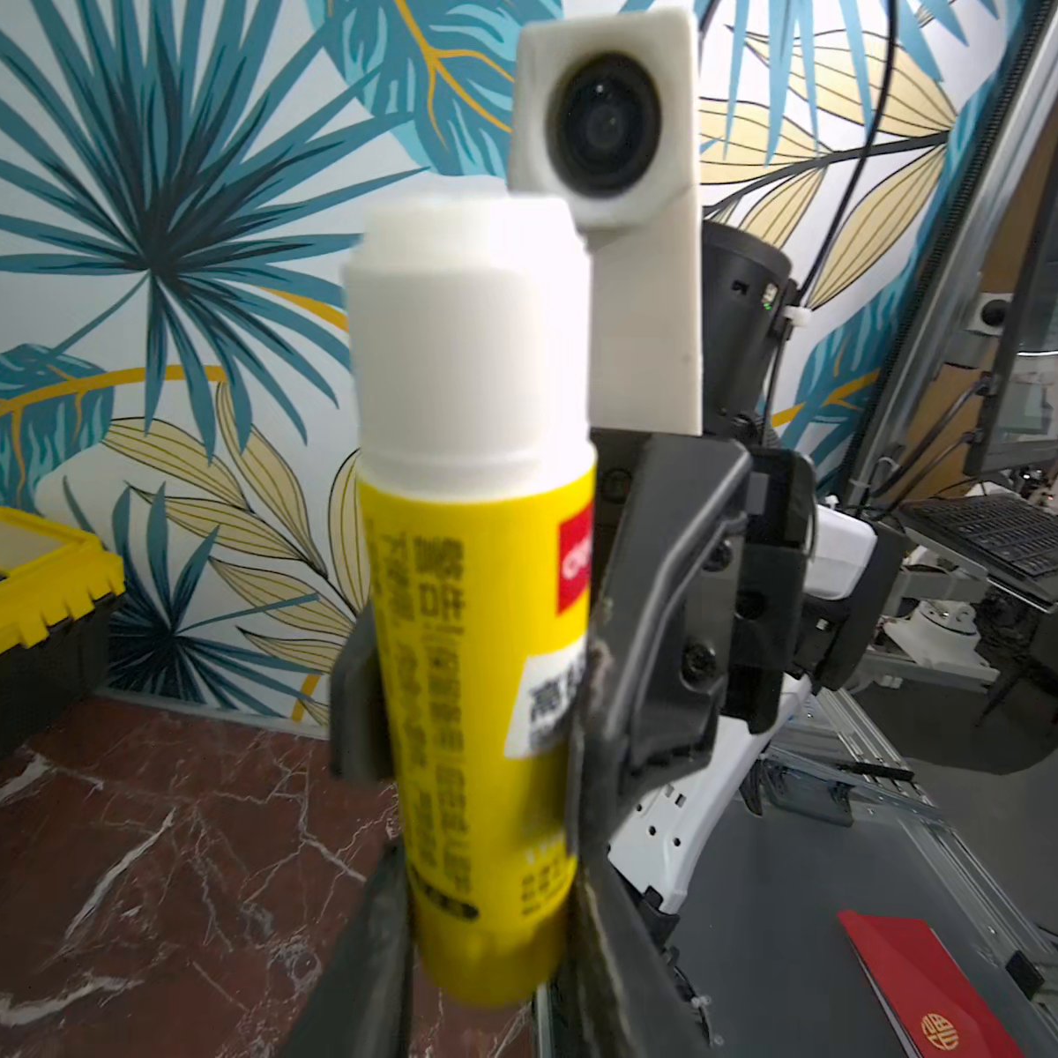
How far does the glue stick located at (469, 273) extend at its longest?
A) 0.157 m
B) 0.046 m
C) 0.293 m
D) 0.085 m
D
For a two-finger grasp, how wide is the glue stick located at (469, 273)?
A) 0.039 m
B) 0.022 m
B
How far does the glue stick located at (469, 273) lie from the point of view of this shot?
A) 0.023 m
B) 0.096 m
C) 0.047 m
C
